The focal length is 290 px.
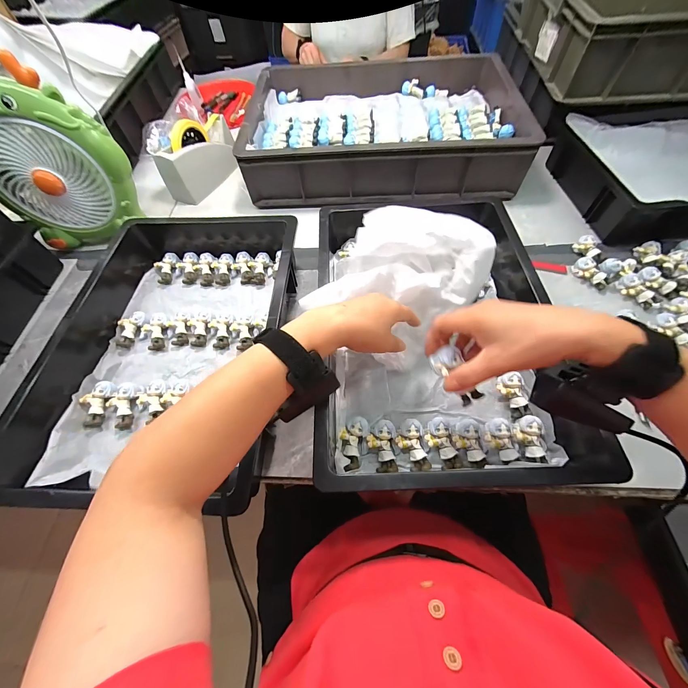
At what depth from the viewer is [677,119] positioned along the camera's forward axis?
58.3 centimetres

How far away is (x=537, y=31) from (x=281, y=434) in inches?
38.75

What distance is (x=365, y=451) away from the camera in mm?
383

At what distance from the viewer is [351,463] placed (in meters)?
0.364

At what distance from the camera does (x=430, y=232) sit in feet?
1.270

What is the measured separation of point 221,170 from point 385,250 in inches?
21.85

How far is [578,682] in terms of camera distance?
161 millimetres

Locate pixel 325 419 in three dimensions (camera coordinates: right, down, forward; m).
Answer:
(-0.021, 0.084, 0.320)

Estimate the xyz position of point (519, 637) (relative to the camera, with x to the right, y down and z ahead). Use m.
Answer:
(0.114, 0.192, 0.189)

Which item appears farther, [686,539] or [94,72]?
[94,72]

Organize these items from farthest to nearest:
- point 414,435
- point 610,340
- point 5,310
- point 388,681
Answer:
point 5,310
point 414,435
point 610,340
point 388,681

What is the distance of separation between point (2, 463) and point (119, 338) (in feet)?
0.681

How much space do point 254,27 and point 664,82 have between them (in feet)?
6.565

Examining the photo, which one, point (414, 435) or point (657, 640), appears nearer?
point (414, 435)

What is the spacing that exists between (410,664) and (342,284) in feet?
1.120

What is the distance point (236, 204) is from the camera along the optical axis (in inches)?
25.89

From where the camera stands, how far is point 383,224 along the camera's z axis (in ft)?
1.271

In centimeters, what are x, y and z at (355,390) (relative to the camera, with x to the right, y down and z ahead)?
(1.8, 7.0, 43.2)

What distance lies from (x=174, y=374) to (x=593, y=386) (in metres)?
0.522

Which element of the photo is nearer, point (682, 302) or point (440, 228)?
point (440, 228)

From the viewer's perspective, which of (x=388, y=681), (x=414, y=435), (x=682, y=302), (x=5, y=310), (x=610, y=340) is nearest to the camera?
(x=388, y=681)

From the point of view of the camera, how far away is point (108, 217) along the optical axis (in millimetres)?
573

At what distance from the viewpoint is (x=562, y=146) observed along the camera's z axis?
60.5 cm
